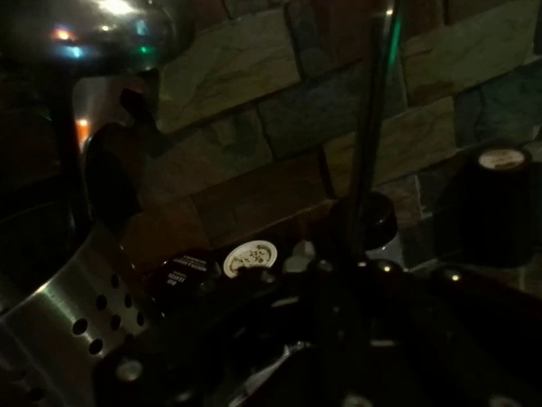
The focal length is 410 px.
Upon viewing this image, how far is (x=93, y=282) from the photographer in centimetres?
20.4

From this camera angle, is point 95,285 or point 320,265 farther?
point 95,285

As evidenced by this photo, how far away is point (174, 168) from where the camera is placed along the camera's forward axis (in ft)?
0.916

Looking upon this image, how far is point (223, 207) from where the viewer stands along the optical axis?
30.2cm

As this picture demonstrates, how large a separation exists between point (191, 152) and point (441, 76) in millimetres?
180

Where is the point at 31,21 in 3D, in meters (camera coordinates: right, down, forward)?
(-0.093, -0.070, 0.156)

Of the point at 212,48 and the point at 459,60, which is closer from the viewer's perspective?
the point at 212,48

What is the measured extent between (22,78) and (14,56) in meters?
0.086

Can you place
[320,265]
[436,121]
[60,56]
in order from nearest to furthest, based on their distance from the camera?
[320,265] → [60,56] → [436,121]

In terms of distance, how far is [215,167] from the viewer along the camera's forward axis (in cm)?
28.6

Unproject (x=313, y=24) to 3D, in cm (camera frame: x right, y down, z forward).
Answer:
(2.6, -11.0, 25.6)

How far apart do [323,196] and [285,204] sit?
3.0cm

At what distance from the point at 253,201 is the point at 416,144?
128 millimetres

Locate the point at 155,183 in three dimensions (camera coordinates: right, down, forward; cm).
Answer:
(-8.0, -1.3, 28.1)

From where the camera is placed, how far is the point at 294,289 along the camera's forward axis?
0.404ft

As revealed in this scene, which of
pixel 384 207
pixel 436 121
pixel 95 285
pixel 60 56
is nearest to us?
pixel 60 56

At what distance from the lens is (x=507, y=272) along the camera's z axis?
1.111 feet

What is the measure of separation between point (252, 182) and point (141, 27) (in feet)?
0.459

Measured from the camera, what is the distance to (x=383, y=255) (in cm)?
28.4

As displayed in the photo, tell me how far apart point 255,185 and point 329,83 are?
0.281 feet

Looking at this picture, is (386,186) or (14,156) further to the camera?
(386,186)

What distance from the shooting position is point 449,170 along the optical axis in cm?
33.3

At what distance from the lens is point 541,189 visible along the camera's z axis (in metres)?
0.328
